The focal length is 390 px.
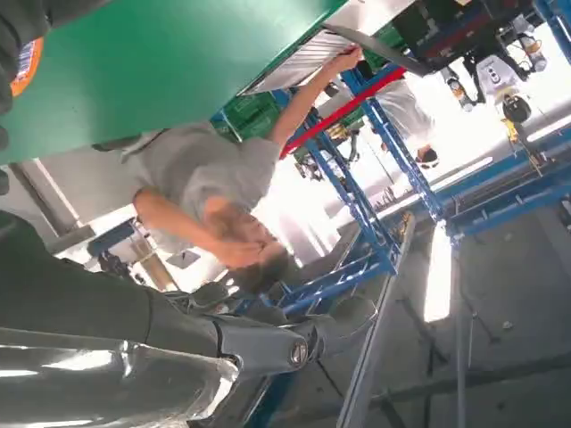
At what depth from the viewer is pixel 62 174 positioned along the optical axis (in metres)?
1.315

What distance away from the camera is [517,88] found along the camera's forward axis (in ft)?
9.869

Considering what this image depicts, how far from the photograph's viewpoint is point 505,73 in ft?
9.775

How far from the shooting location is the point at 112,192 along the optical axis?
4.603 feet

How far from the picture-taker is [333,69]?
118.7cm

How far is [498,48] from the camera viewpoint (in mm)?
2941

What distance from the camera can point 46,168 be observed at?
1.287m
